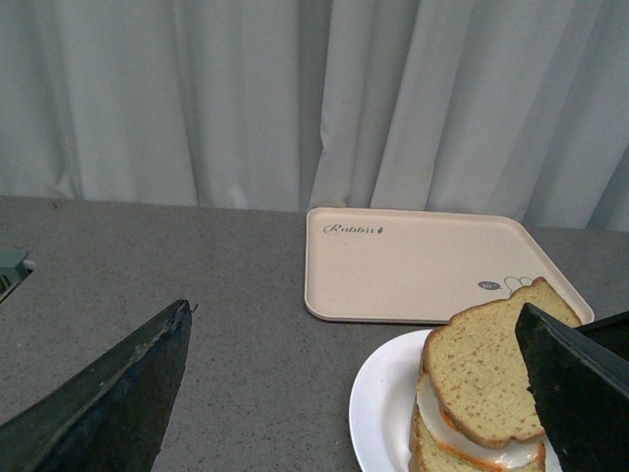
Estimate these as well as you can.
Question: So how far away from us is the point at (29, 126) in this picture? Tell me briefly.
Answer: Seen from the camera, the point at (29, 126) lies at a depth of 62.7 cm.

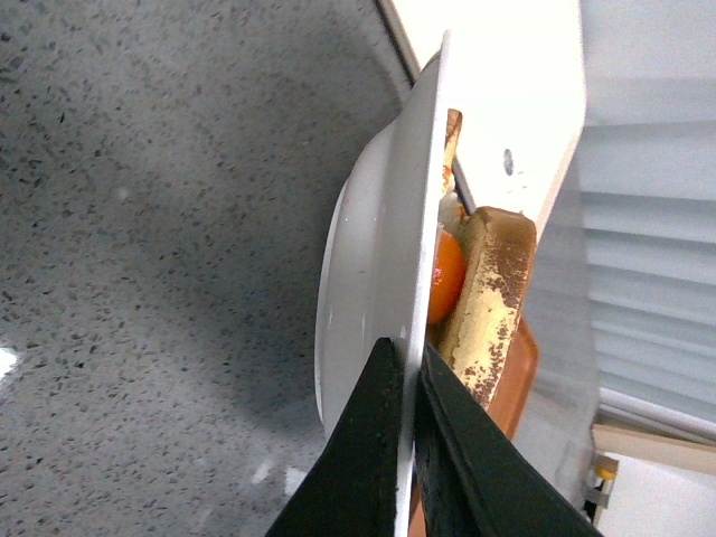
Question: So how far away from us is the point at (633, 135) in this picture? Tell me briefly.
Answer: Seen from the camera, the point at (633, 135) lies at a depth of 55.3 cm.

